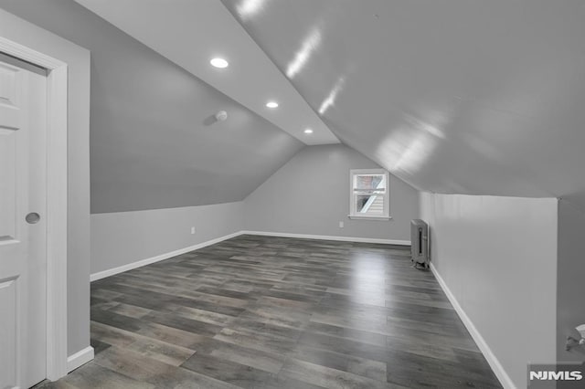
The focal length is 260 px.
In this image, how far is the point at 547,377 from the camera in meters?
1.11

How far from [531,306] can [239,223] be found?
5.75 metres

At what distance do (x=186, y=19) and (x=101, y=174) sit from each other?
6.93ft

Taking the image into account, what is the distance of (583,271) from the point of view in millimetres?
1013

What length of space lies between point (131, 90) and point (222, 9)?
1.19 m

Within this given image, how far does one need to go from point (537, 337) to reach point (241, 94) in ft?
9.70

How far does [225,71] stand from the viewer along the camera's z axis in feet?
7.68

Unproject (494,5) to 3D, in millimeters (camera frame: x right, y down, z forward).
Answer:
(274, -257, 349)

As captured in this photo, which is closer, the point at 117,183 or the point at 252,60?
the point at 252,60

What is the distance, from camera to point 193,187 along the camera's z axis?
446cm

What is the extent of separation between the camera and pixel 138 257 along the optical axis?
12.5ft

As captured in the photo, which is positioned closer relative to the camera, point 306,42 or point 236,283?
point 306,42

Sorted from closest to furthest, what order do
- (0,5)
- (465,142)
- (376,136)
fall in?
(465,142)
(0,5)
(376,136)

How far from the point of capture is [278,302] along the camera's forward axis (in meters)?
2.67

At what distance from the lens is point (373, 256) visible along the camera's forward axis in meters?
4.48

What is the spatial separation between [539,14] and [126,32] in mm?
2204

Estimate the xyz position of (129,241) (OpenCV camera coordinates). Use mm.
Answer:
(-2328, 672, 3674)

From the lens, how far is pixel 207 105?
2.90m

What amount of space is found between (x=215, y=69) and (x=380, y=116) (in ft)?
5.31

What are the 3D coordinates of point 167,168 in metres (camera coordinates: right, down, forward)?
(-1.72, -0.36, 3.54)

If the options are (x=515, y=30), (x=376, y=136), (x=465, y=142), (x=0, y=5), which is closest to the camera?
(x=515, y=30)

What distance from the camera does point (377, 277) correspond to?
3.43 m
